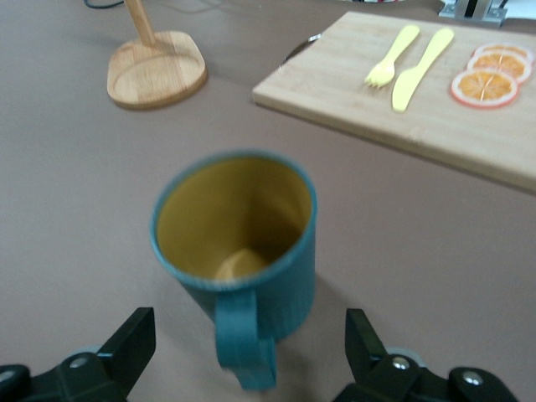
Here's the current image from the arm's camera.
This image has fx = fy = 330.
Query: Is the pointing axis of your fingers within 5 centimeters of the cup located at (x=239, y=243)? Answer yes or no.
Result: Yes
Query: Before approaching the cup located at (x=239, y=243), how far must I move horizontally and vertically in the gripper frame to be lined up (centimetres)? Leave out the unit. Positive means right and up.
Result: -1.3, 2.7
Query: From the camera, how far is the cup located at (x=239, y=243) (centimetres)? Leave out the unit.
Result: 23.8
